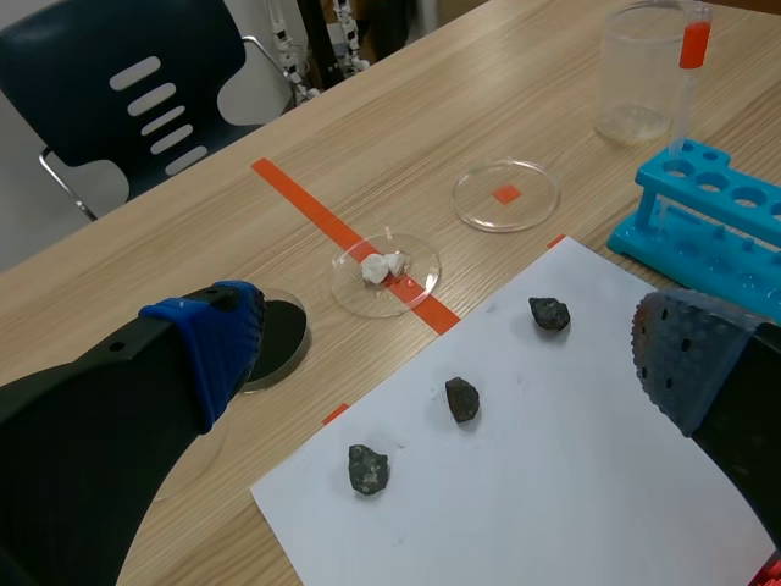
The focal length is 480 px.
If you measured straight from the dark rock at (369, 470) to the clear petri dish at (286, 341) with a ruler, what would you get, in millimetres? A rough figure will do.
Approximately 126 mm.
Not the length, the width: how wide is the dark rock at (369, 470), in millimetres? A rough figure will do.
Approximately 24 mm.
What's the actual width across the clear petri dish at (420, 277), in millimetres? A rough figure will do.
Approximately 90 mm.
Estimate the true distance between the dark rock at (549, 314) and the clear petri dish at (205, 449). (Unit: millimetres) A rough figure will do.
Approximately 249 mm.
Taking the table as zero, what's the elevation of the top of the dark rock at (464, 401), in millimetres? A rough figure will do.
Approximately 20 mm.
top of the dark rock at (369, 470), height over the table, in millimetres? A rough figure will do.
Approximately 21 mm.
